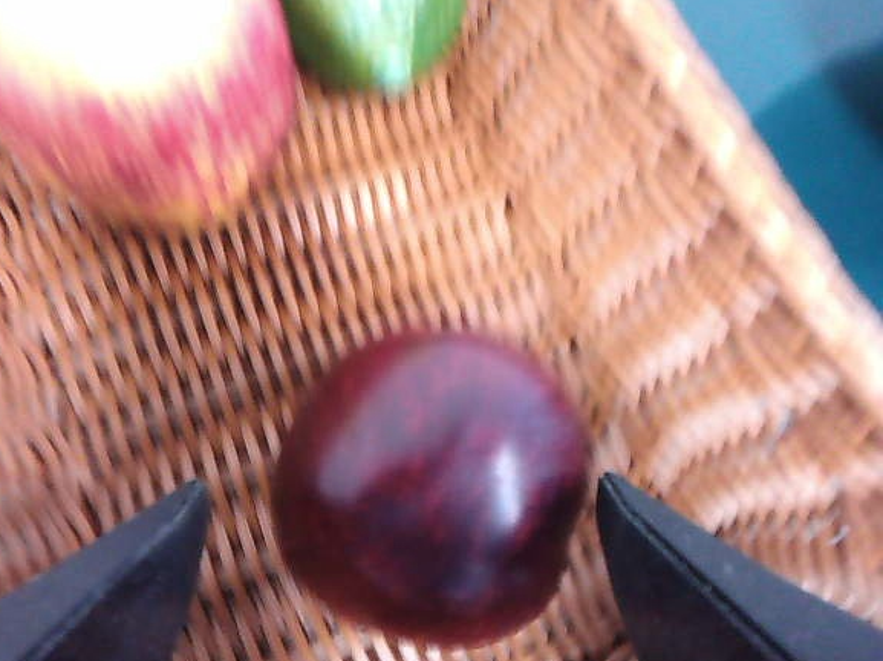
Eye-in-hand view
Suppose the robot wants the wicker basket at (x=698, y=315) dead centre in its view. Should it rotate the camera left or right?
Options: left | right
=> right
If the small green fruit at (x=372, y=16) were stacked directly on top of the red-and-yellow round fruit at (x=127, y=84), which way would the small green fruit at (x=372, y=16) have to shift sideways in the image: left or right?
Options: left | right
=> left
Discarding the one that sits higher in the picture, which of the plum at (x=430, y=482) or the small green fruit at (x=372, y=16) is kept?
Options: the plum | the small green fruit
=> the plum
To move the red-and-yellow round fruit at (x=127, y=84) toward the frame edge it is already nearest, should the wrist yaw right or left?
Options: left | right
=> right
